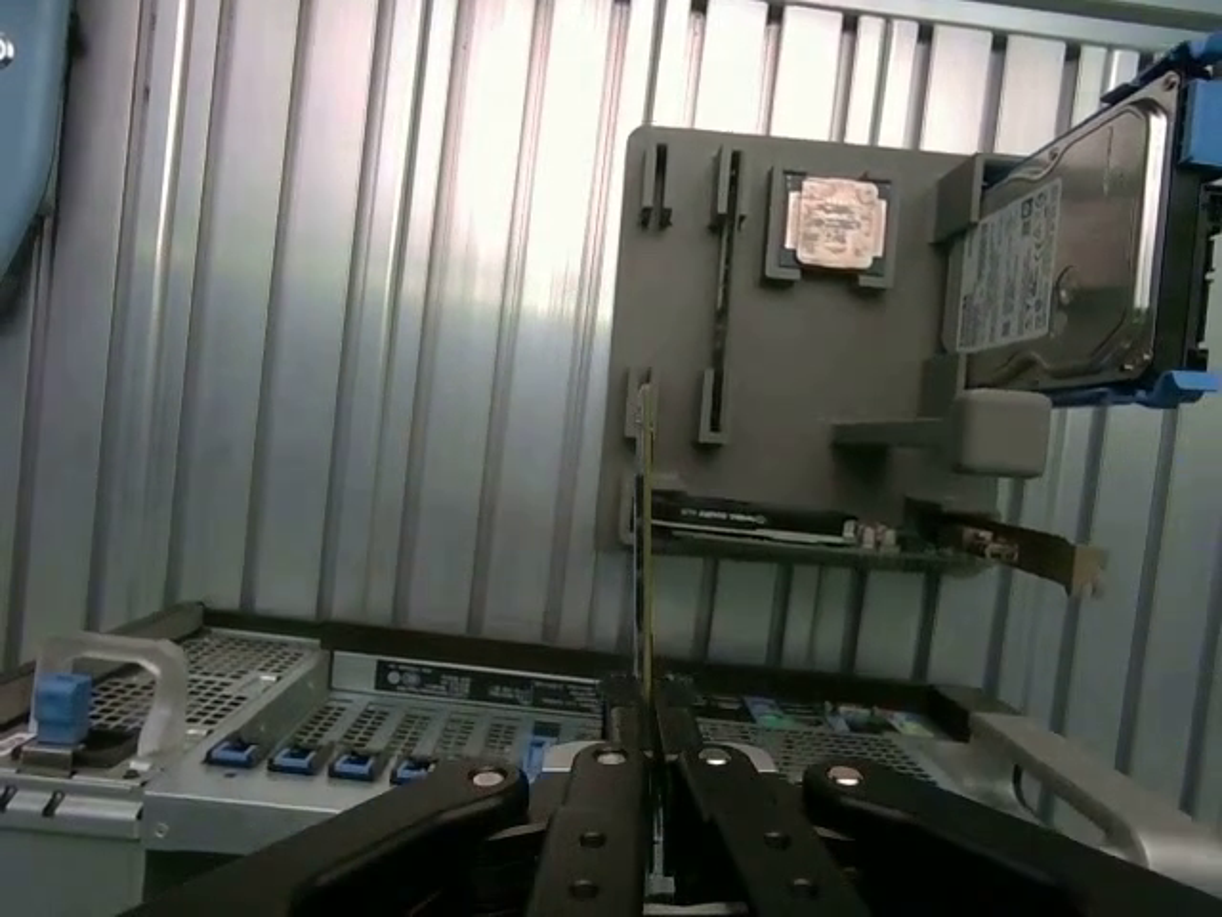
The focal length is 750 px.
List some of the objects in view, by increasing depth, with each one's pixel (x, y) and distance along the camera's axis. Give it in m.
hard disk drive: [1079, 268], 0.272 m
metal server chassis: [293, 728], 0.320 m
CPU processor: [831, 224], 0.369 m
gray mounting board: [808, 352], 0.382 m

